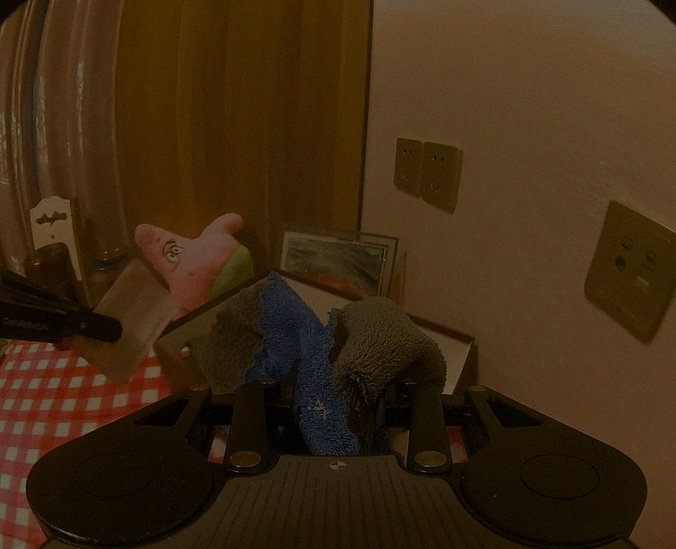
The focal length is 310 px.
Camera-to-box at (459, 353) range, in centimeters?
The depth is 37.2 cm.

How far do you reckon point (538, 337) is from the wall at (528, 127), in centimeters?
roughly 21.2 cm

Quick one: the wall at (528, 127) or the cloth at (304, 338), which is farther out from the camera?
The wall, I'd say.

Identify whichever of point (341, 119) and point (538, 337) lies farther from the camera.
Farther: point (341, 119)

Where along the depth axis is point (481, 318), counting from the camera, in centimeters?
It's about 35.7 cm away.

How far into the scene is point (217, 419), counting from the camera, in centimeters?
Approximately 8.4 cm.

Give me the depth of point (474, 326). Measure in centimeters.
The depth is 37.3 cm.

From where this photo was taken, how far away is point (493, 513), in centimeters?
About 3.9 cm from the camera.

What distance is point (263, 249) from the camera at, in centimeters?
About 63.8 cm.

